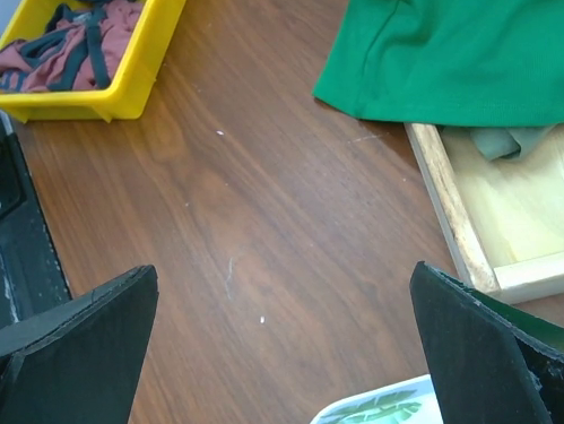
[request] Based on this photo, what's the distance between the spot at (459, 172) and the spot at (159, 41) in metres?
[reply] Around 0.391 meters
[request] Could you check if the spot at (52, 395) is closer to the camera than 0.11 meters? Yes or no?
[reply] Yes
[request] Distance of the spot at (210, 76) from the lens in metres?
[reply] Around 0.530 meters
[request] Depth to the spot at (196, 13), please. In metres, please.
[reply] Around 0.589 meters
[request] How far from the camera would you say the spot at (557, 5) is in metres?
[reply] Around 0.322 meters
